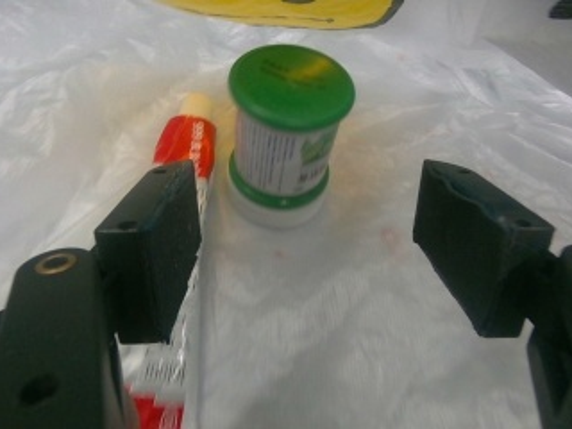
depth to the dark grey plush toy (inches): not in the image
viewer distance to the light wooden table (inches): light wooden table not visible
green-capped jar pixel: (290, 134)
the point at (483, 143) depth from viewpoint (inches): 7.6
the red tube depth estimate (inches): 5.9
